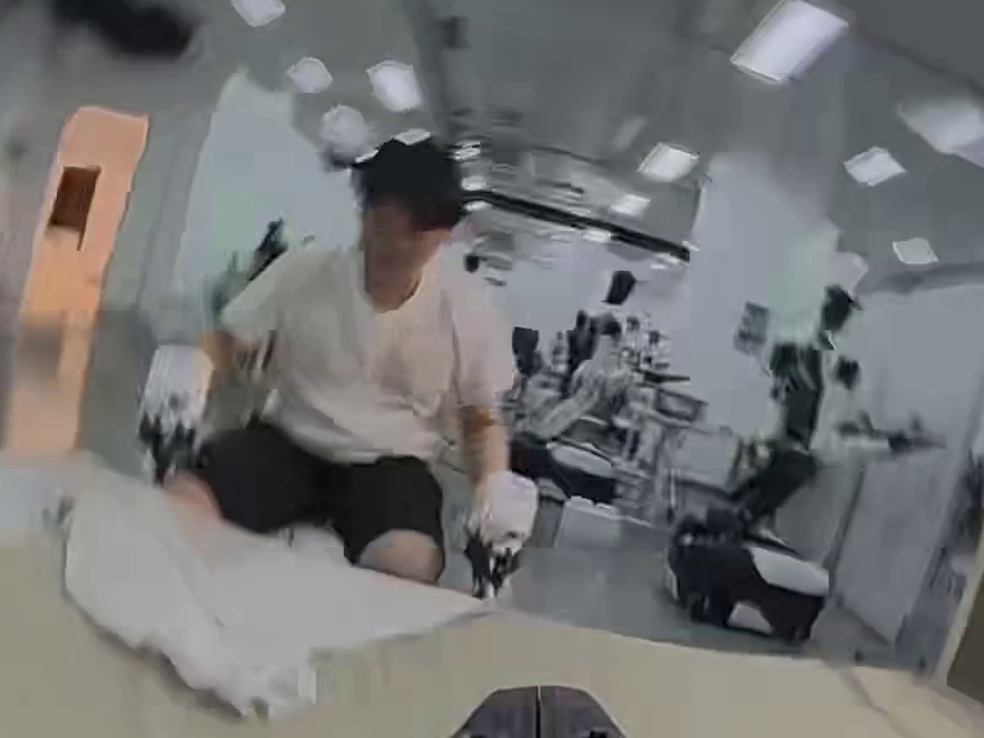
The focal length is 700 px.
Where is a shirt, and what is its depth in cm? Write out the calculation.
Pixel: (362, 380)
Opposite edges: (270, 357), (508, 348)
Size in pixels = sqrt((508 - 270)**2 + (357 - 348)**2) = 238 px
True size ~ 50.9 cm
Depth = focal length * true size / size in pixels = 700 * 50.9 / 238 = 149.7 cm
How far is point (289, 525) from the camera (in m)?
1.332
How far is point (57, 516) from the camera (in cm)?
83.5
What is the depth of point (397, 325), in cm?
142.2
